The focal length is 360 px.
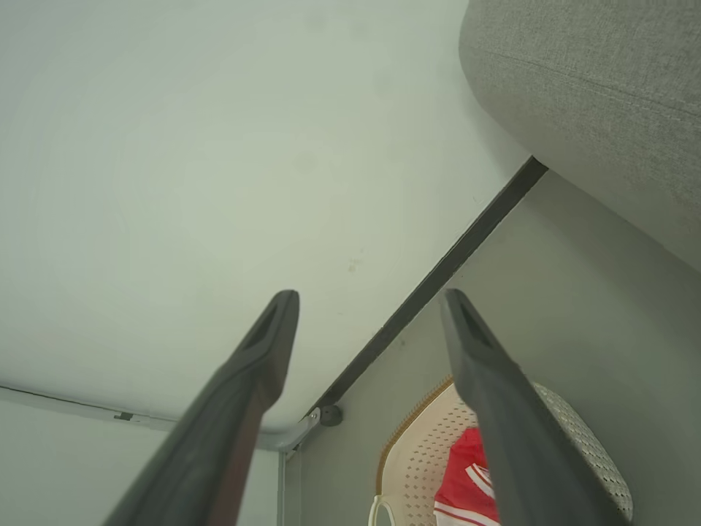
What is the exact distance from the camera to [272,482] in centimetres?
95.5

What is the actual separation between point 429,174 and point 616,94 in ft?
1.405

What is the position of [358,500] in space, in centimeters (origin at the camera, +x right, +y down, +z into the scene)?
(1.6, 52.5, 75.2)

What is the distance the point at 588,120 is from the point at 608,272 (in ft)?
1.082

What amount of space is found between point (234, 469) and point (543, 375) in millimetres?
547

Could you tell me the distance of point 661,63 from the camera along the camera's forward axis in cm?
17.2

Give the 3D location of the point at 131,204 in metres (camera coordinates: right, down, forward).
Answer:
(-0.345, -0.092, 0.604)

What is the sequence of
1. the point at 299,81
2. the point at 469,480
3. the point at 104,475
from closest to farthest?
1. the point at 469,480
2. the point at 299,81
3. the point at 104,475

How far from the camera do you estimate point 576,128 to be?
0.846 feet

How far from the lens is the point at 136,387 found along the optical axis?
0.872 m

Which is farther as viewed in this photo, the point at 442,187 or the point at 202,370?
the point at 202,370

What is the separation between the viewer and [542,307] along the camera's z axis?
0.544 meters

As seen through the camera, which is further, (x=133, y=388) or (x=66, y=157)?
(x=133, y=388)

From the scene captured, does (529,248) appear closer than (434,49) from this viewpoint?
No

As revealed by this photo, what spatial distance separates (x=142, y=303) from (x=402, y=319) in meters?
0.536

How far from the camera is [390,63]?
1.702 ft

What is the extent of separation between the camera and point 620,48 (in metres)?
0.197

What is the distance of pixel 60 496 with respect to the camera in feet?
2.349

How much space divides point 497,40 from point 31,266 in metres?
0.780

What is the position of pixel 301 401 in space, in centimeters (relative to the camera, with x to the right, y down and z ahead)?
(-13.4, 38.3, 98.5)

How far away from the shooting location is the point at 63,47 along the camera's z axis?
0.465 metres

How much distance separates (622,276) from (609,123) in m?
0.332

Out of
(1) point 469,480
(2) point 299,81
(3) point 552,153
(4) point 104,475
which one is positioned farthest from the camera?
(4) point 104,475
